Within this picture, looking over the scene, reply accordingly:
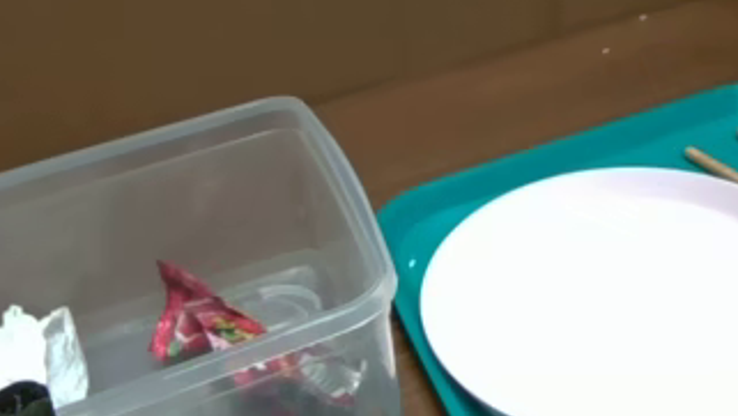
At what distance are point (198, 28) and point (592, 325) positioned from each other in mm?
386

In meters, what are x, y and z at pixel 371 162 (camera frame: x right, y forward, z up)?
(0.003, 0.523, 0.033)

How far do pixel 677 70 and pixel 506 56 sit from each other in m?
0.146

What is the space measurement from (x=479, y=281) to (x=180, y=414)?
0.595ft

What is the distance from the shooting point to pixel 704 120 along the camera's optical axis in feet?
1.529

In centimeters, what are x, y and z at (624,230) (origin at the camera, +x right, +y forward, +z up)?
(13.2, 38.0, -1.2)

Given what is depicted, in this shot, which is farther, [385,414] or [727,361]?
[727,361]

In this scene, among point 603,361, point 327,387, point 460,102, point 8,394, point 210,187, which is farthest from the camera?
point 460,102

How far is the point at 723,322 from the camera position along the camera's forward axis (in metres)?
0.319

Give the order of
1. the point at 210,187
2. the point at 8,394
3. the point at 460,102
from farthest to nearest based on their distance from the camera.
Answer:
the point at 460,102 → the point at 210,187 → the point at 8,394

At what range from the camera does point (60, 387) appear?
13.13 inches

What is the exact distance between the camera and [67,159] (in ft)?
1.191

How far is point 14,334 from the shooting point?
13.73 inches

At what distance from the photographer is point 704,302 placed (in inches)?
13.02

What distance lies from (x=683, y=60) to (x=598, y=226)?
0.817 feet

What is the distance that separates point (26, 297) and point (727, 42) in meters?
0.526

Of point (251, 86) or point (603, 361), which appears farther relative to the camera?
point (251, 86)

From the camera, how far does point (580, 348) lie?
32.6 centimetres

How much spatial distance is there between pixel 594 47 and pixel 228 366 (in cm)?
49.2

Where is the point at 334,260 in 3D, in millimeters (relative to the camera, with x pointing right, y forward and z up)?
(-15, 350, -24)

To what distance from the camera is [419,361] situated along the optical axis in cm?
34.7

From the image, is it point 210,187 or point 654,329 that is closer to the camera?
point 654,329

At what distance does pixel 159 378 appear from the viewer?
21.8cm
